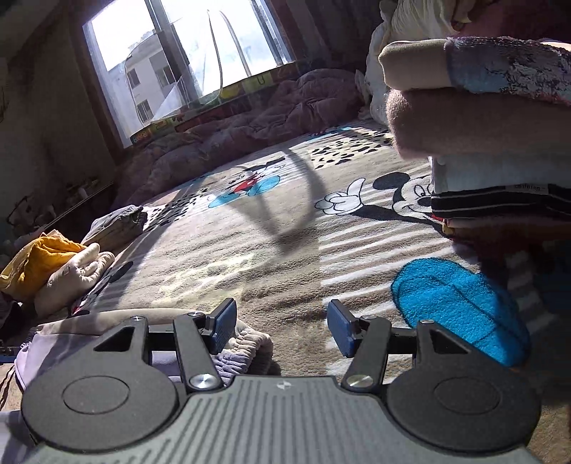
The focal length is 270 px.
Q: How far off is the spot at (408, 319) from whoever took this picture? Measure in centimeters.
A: Its depth is about 16.1 centimeters.
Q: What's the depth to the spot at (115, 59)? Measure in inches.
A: Roughly 51.6 inches from the viewpoint.
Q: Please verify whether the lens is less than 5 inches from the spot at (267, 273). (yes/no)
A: no
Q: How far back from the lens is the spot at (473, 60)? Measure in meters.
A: I'd estimate 0.102 meters.
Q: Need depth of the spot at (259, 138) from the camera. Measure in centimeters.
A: Depth: 122.2 centimeters.
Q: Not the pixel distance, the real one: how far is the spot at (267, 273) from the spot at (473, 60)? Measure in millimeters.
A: That's roughly 265 millimeters.
